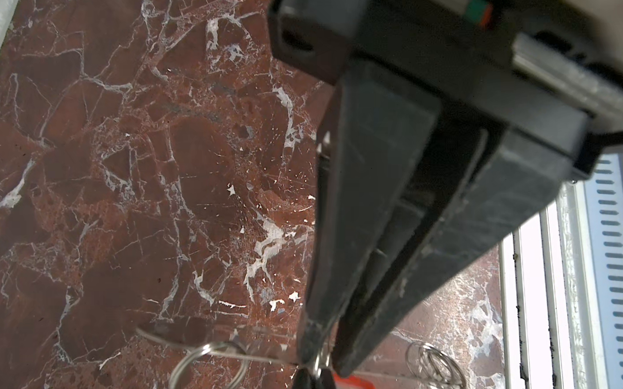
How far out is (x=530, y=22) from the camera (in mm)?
65

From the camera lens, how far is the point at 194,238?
35.5 centimetres

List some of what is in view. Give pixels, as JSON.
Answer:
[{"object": "keyring", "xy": [237, 382]}]

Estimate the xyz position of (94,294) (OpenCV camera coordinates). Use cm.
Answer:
(-25.4, 11.1, 34.6)

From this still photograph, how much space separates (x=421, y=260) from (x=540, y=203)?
0.093 feet

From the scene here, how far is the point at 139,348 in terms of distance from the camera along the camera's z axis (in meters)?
0.323

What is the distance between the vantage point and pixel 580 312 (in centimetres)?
29.1

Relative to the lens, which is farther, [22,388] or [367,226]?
[22,388]

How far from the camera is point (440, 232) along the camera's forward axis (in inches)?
2.76

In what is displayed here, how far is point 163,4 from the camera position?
46.8 centimetres

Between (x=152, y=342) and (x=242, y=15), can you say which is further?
(x=242, y=15)

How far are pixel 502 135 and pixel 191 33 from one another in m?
0.483

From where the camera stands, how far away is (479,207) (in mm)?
67

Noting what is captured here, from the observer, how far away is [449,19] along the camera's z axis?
0.063 m

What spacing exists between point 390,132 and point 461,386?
31.8 centimetres

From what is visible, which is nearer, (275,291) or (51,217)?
(275,291)

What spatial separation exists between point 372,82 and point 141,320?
37.4cm

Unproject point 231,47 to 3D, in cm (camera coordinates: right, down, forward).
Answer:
(-11.2, -19.0, 43.3)
